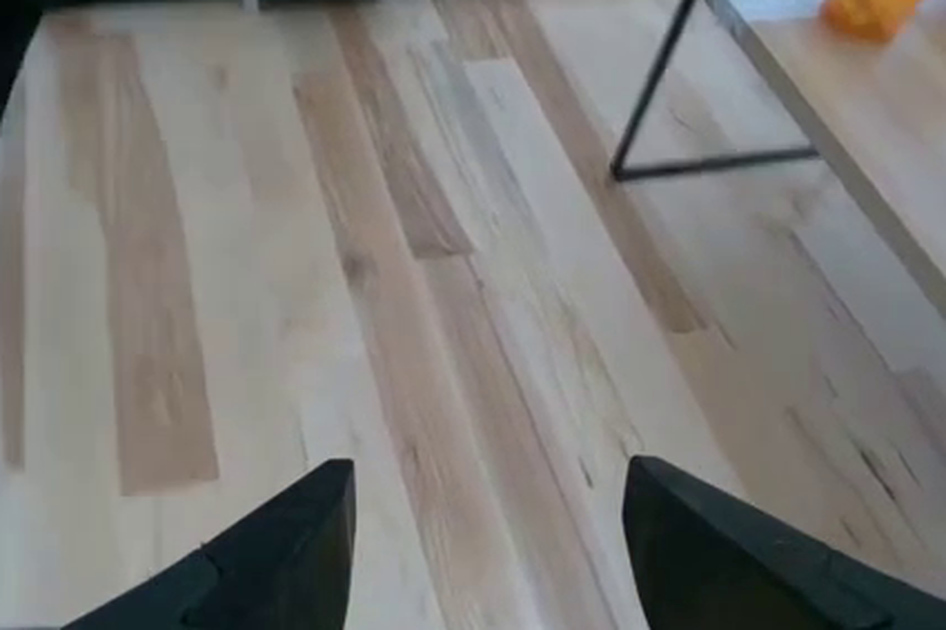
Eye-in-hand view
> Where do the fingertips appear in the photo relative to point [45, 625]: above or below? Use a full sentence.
The fingertips appear above point [45, 625] in the photo.
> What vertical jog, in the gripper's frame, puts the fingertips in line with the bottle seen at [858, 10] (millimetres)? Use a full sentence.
In the gripper's frame, the vertical correction needed to align with the bottle seen at [858, 10] is 96 mm up.
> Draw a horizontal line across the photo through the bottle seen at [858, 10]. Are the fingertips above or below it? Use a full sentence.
In the photo, the fingertips are below the bottle seen at [858, 10].
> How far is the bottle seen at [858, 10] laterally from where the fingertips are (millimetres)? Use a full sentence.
The side-to-side move that centers the gripper on the bottle seen at [858, 10] is 199 mm right.
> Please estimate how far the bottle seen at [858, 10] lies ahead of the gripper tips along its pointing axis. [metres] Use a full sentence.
The axial distance from the jaws to the bottle seen at [858, 10] is 0.291 m.
